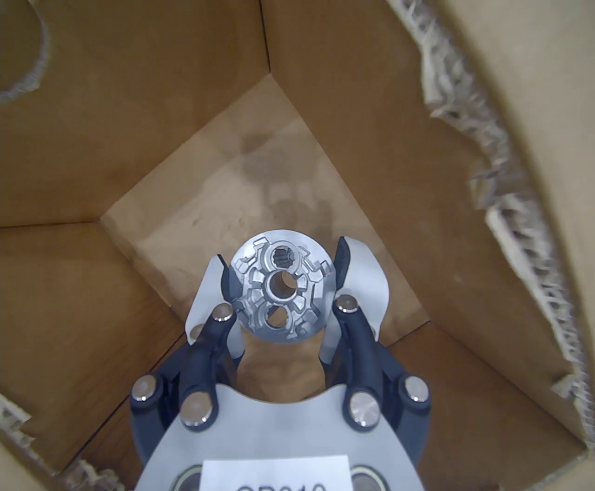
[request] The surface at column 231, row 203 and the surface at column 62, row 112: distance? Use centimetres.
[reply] Approximately 13.1 cm
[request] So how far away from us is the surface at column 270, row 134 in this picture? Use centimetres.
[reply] Approximately 20.6 cm
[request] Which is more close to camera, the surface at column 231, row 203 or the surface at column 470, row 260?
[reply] The surface at column 470, row 260
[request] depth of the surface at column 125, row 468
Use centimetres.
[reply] Approximately 11.9 cm
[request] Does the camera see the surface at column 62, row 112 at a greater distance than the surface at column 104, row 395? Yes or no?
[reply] No
